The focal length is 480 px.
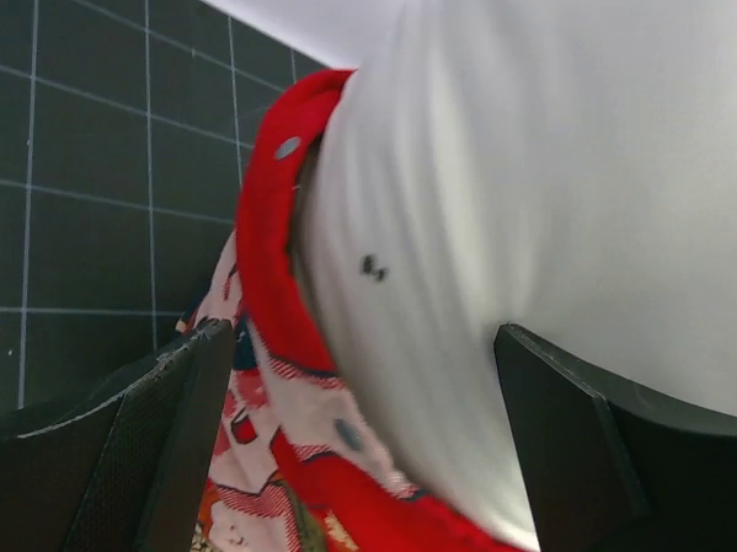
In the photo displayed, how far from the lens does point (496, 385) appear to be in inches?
5.82

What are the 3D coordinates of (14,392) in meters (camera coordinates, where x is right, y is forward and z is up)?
(-0.269, 0.367, -0.089)

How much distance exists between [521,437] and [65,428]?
101mm

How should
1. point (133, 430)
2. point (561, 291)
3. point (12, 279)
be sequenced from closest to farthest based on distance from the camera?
point (133, 430) < point (561, 291) < point (12, 279)

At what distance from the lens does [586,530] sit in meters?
0.088

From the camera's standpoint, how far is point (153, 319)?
1.507ft

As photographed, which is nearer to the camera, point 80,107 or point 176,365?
point 176,365

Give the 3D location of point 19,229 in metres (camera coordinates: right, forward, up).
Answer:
(-0.288, 0.398, 0.039)

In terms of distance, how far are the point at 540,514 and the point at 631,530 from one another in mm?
40

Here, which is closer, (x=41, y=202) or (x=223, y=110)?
(x=41, y=202)

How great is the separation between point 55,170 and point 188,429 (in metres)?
0.417

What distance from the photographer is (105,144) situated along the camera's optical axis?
469 mm

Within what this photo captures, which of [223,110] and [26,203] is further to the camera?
[223,110]

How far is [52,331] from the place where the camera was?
0.395 meters

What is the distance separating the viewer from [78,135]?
0.453 metres

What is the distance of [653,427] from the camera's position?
0.218 feet

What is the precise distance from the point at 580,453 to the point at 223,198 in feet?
1.719

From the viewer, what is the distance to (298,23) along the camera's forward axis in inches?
27.35

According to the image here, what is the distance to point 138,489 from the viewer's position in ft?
0.290

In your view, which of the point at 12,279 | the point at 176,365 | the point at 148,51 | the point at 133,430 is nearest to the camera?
the point at 133,430

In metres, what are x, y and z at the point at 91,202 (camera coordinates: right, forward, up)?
(-0.256, 0.446, 0.068)

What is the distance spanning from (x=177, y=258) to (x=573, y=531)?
470mm

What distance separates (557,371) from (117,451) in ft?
0.277
